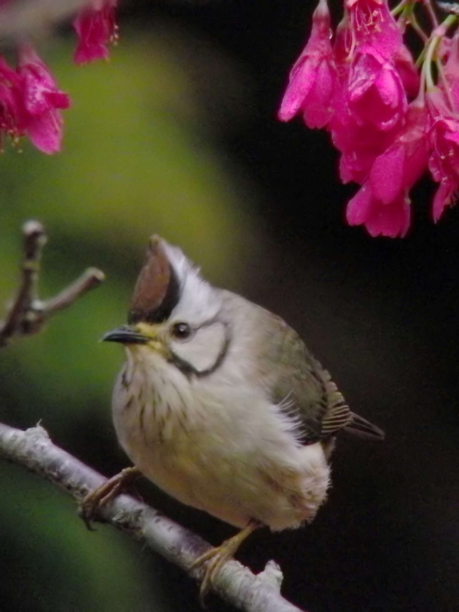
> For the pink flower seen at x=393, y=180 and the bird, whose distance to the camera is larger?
The bird.
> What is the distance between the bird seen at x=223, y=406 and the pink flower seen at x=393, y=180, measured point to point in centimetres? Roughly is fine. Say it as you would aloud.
Eleven centimetres.
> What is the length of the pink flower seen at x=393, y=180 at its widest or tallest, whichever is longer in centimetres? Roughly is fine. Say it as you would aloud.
Three centimetres.
